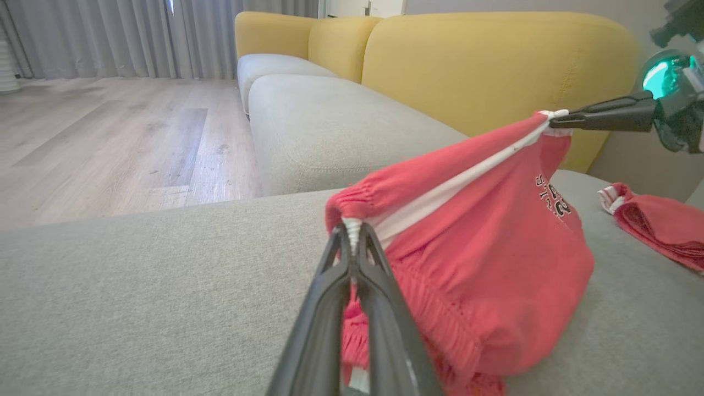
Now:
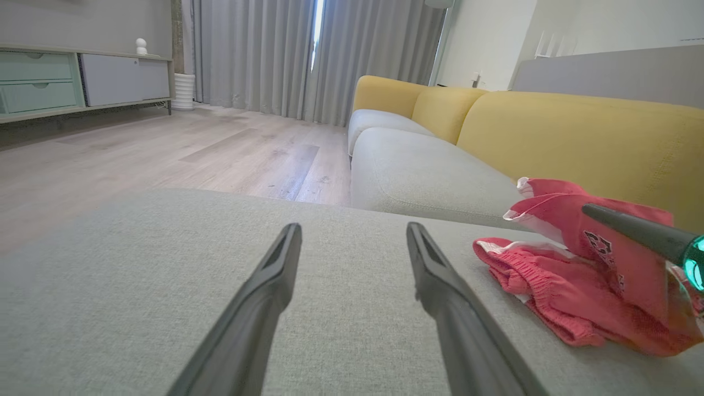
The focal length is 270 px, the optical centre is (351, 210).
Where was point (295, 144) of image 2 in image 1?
[175, 111]
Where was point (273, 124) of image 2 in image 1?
[141, 90]
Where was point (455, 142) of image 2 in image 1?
[360, 80]
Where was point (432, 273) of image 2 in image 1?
on the gripper
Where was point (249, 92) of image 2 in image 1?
[95, 52]
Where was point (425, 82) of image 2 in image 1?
[314, 14]
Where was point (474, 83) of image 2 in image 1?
[366, 11]
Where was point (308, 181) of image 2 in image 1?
[202, 156]
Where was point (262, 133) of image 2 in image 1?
[127, 105]
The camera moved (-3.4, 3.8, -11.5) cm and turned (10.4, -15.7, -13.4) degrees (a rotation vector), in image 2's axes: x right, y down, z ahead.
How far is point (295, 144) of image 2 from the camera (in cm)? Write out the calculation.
Same point in image 1: (175, 111)
Lens distortion: small
Corrected for the turn = (175, 111) rotated by (-10.4, 15.7, 13.4) degrees = (289, 147)
Parallax in x = 289 - 295 = -6 px, too small to triangulate
Estimated depth ≈ 223.9 cm
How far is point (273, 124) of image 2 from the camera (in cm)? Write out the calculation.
Same point in image 1: (141, 90)
Lens distortion: too large to triangulate
Estimated depth ≈ 285.7 cm
